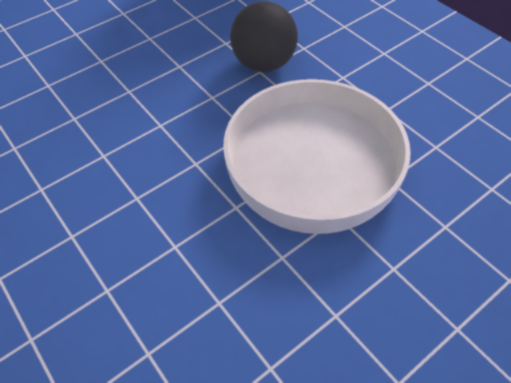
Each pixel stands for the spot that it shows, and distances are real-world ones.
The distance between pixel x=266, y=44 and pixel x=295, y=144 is 0.060m.
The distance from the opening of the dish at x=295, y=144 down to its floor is 0.014m.
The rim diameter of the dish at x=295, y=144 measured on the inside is 0.087m.
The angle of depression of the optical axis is 54 degrees.
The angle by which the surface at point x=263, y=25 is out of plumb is 55 degrees.
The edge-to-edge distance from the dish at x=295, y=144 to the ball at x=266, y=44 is 0.019m.
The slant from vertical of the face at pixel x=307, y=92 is 8 degrees.
